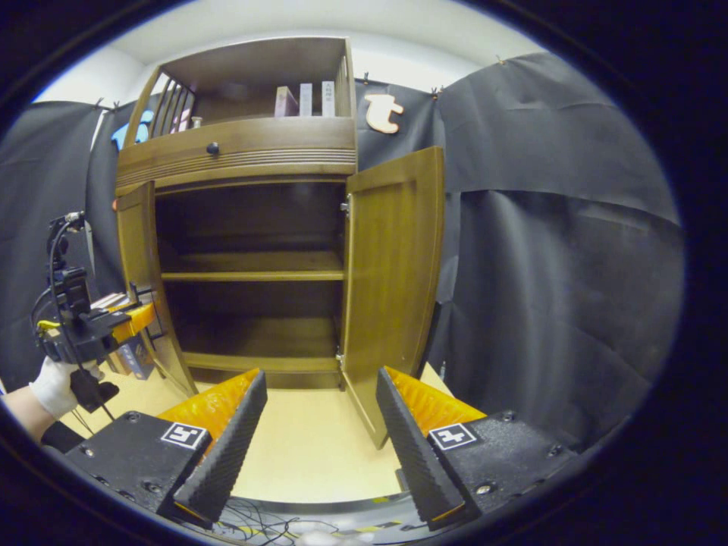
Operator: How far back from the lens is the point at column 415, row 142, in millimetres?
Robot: 1013 millimetres
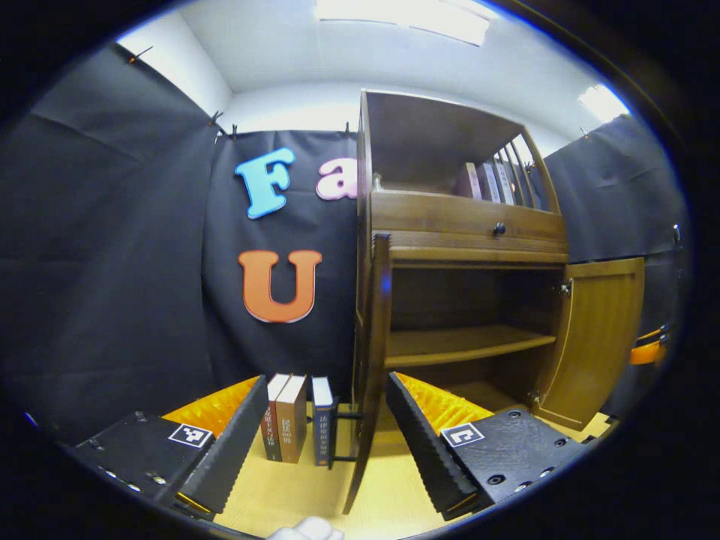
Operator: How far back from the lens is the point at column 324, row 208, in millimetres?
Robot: 866 millimetres
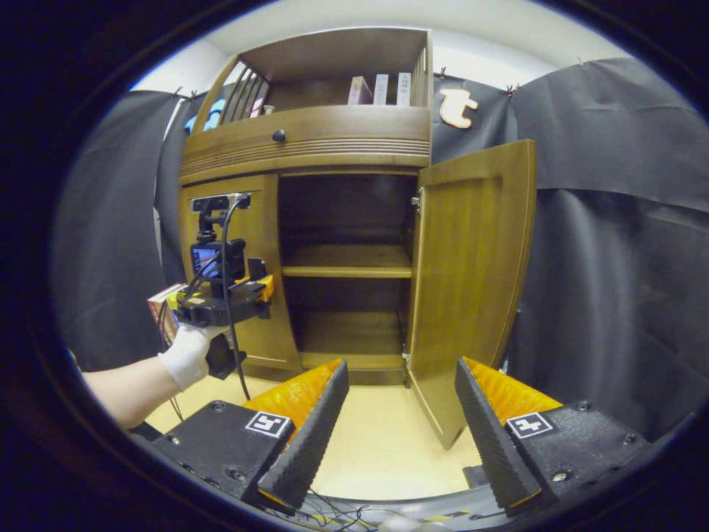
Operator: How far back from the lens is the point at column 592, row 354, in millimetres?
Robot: 414 millimetres
